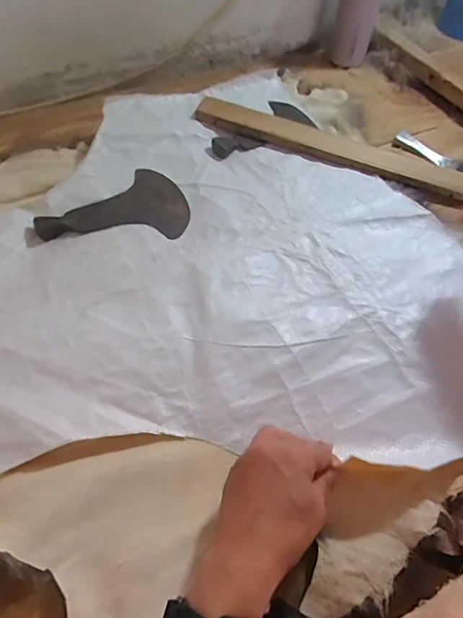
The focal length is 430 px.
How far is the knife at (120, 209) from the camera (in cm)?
51.0
